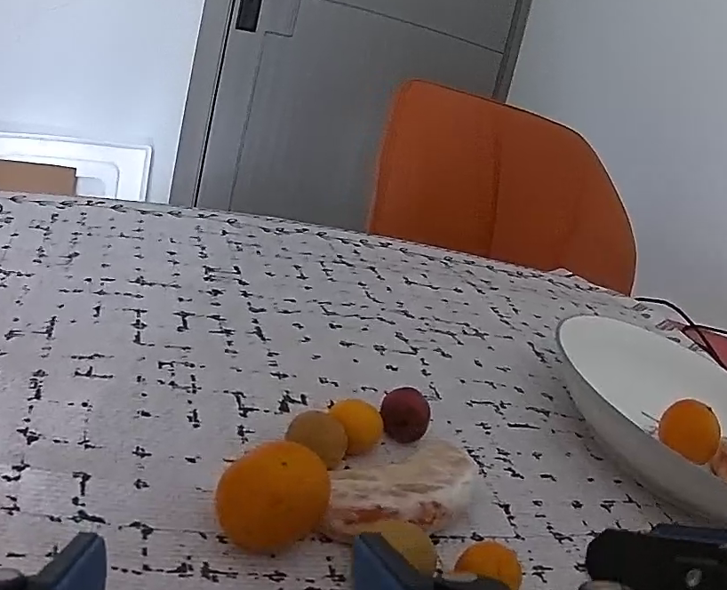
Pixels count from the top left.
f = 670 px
Point (391,49) sits deeper in the scene than point (441,437), by one hundred forty-one centimetres.
The depth of point (243,172) is one hundred seventy-three centimetres.
Point (145,466) lies at roughly twenty-three centimetres from the camera.
Measured from the camera, point (185,304) is thirty-six centimetres away.
